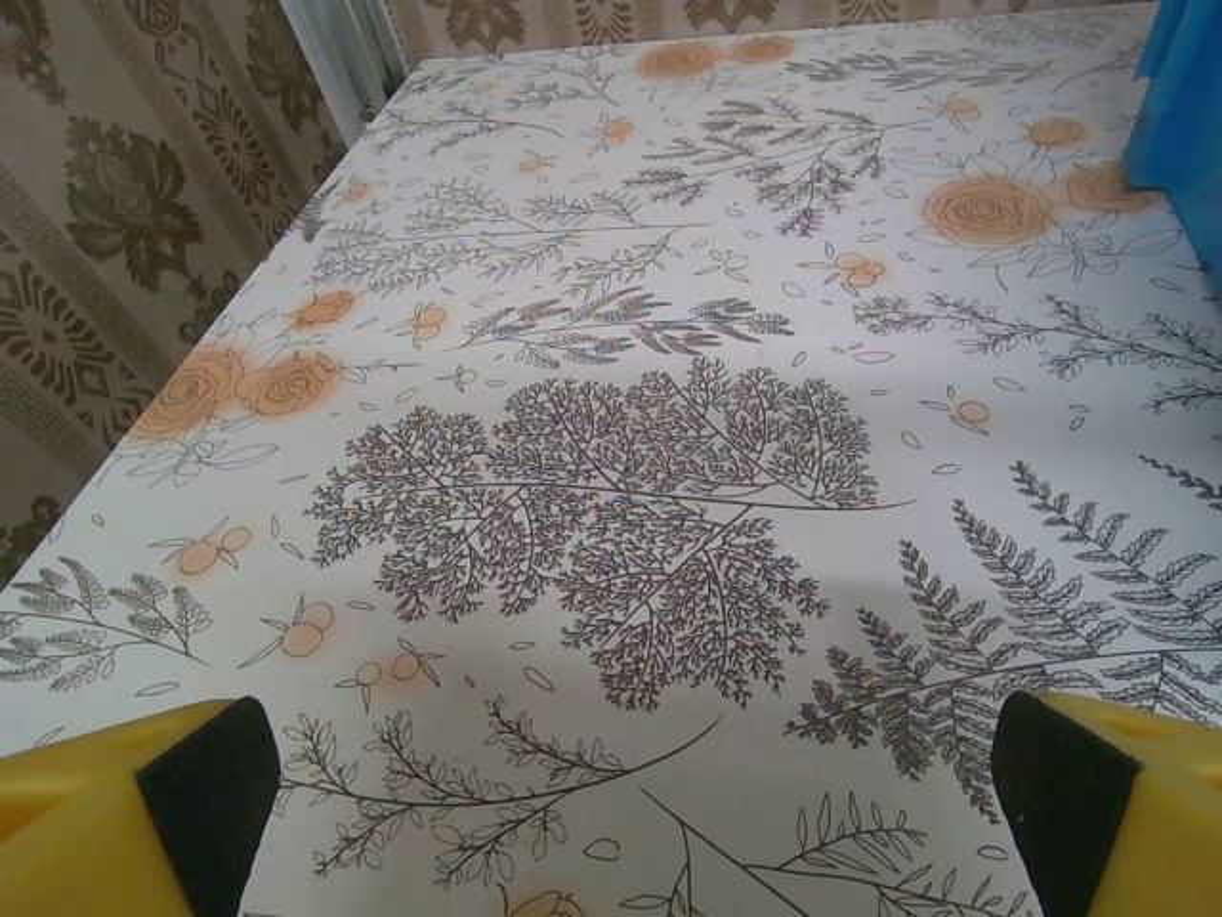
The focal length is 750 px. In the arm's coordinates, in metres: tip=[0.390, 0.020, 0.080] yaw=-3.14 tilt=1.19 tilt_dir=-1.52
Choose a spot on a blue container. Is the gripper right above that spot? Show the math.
Blue container: pixel (1173, 153)
Where the gripper would land: (678, 863)
Offset right in the image ≈ 0.165 m
Offset up in the image ≈ 0.183 m
Image right, in the arm's axes = (cos(yaw), sin(yaw)) = (cos(-3.14), sin(-3.14)) = (-1.000, -0.002)
Image up, in the arm's axes = (-sin(yaw), cos(yaw)) = (0.002, -1.000)
Move = offset right * image right + offset up * image up = 0.165 * (-1.000, -0.002) + 0.183 * (0.002, -1.000) = (-0.165, -0.183) m
New position = tip + move = (0.390, 0.020) + (-0.165, -0.183) = (0.225, -0.163) m
Length of the move = sqrt((-0.165)^2 + (-0.183)^2) = 0.246 m
Lined up (within 0.02 m)? 0.246 >= 0.02, so no
